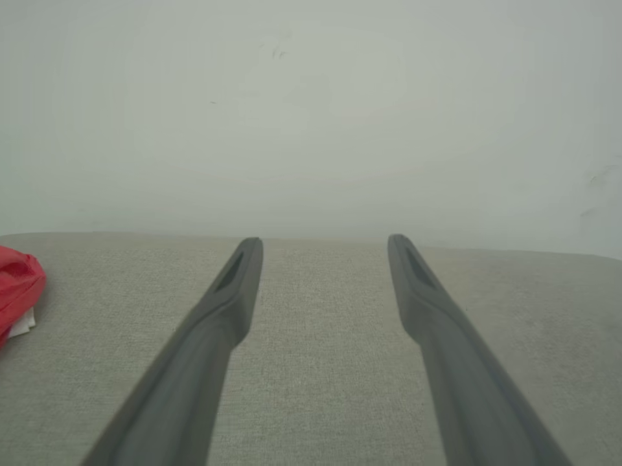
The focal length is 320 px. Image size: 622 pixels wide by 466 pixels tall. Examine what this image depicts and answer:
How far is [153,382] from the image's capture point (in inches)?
2.52

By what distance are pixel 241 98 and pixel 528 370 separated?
1.853 feet

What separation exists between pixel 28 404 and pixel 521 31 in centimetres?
79.9

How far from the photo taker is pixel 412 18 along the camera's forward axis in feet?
1.646

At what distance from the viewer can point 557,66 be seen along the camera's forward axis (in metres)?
0.539

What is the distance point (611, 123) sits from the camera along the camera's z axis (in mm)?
592

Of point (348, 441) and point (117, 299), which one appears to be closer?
point (348, 441)

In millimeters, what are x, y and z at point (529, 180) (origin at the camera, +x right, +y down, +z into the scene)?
(480, -115, 650)

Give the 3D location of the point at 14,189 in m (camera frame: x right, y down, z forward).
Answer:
(-0.567, -0.083, 0.633)

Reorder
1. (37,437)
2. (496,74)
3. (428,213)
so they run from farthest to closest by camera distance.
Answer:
(428,213)
(496,74)
(37,437)

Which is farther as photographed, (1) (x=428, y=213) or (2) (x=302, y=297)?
(1) (x=428, y=213)

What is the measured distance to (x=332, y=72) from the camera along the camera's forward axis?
54.1 centimetres

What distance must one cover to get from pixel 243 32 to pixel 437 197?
47.9cm

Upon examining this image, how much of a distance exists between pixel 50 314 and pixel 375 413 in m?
0.311

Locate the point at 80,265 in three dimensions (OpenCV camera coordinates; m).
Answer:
(-0.269, 0.038, 0.392)

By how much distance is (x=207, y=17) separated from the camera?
19.71 inches

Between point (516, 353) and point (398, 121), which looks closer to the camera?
point (516, 353)

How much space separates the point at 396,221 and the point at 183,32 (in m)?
0.522

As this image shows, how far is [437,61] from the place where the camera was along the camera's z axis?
53.4 centimetres

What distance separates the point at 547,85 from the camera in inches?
21.82

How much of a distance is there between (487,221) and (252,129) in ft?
1.796

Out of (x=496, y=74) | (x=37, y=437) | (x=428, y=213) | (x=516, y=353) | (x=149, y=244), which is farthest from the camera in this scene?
(x=428, y=213)

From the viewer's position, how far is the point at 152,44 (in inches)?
20.40
